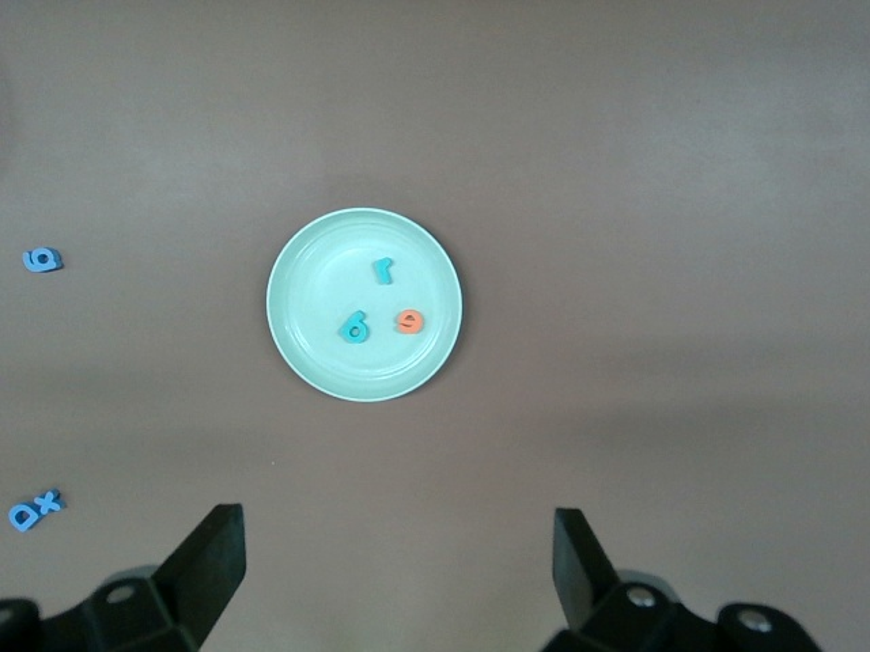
Side of the green plate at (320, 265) with respect to the end effector: left or right?
Relative to the end effector, the green plate falls on the left.
Going 50 cm along the direction the fingers point: short of the green plate still? Answer yes or no.
no
In this camera frame, is the green plate above or below where the gripper is pointing, i.e. should it move up or down?
From the wrist cam's viewpoint, getting the tool on the green plate means going up.
